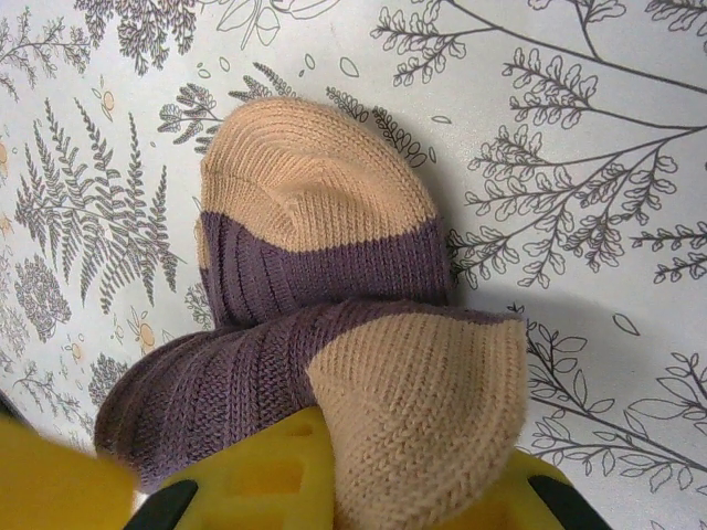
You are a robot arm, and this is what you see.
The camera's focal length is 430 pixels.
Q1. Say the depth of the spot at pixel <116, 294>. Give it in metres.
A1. about 0.201 m

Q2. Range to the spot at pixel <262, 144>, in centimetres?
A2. about 11.5 cm

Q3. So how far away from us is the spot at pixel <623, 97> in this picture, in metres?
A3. about 0.079 m

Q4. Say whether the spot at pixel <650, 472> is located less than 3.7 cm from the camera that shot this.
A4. no

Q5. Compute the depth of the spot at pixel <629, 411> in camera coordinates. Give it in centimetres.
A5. about 8.8 cm

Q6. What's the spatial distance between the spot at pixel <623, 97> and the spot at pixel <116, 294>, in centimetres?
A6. about 20.7 cm

